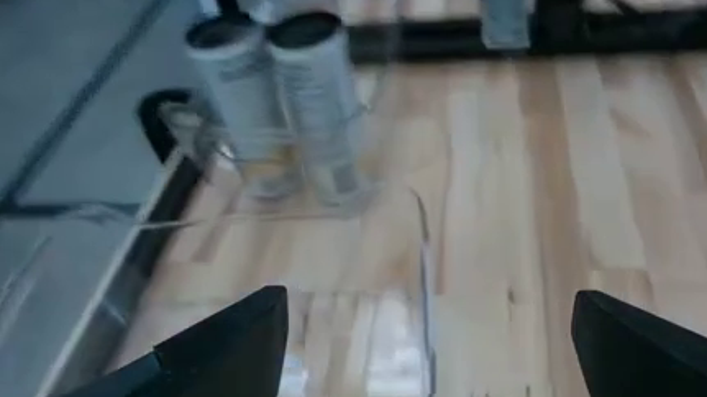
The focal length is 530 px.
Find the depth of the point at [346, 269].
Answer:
Approx. 17.0 in
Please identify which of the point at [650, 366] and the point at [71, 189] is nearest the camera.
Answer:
The point at [650, 366]
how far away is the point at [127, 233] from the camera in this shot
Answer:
Approx. 18.9 in
